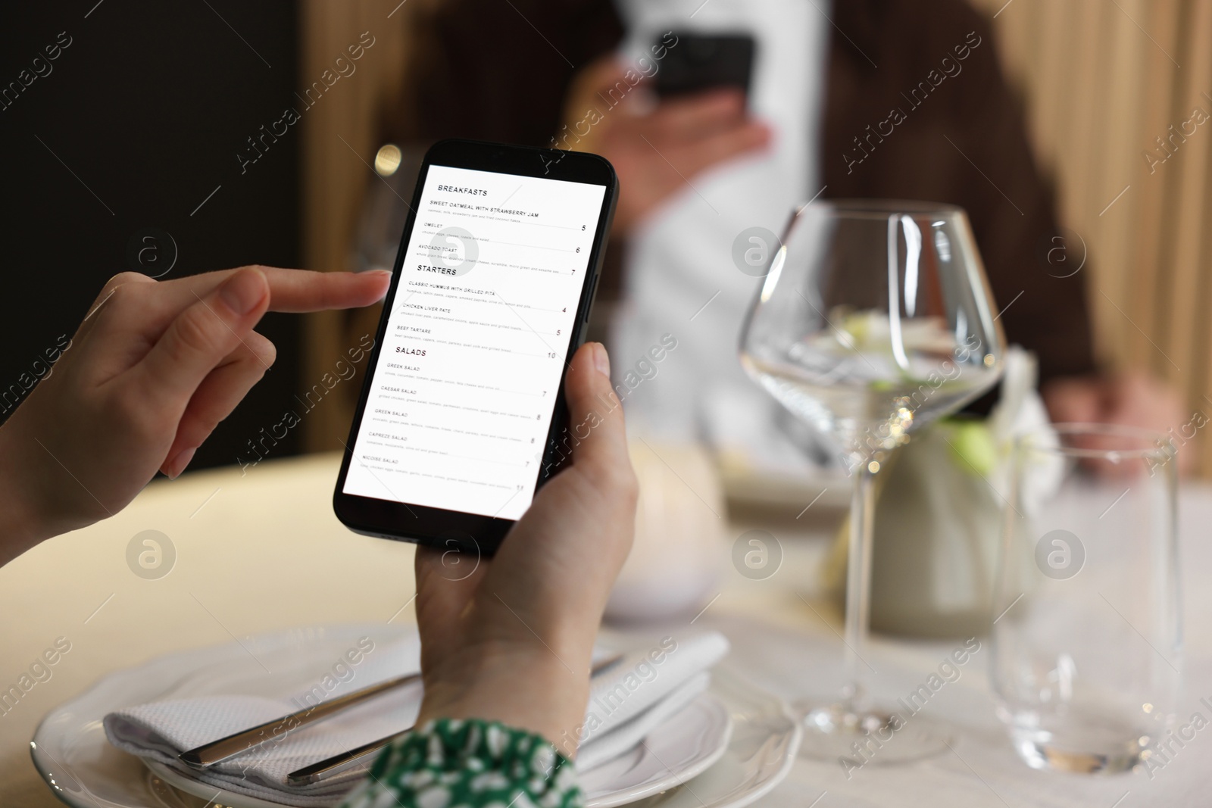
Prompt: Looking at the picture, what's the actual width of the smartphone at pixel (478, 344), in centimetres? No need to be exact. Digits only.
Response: 7

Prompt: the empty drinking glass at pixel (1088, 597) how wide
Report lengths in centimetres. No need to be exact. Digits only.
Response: 6

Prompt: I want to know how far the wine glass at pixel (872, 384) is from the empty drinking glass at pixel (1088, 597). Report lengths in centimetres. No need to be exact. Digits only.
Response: 11

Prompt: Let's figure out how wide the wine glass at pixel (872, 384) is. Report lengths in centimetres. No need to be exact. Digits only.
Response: 9

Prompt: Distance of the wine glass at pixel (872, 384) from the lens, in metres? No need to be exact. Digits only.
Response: 0.56

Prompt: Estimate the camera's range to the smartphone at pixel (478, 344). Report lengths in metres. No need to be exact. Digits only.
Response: 0.52

